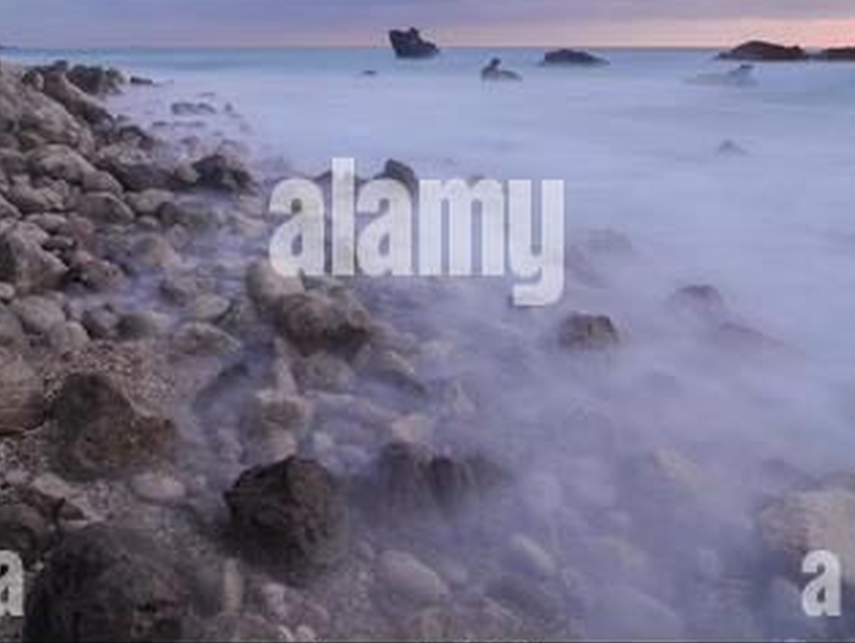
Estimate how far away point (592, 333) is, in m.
3.73
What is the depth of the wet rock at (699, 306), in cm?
429.7
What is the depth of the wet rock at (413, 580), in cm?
215.8
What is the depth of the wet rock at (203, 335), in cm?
335.7
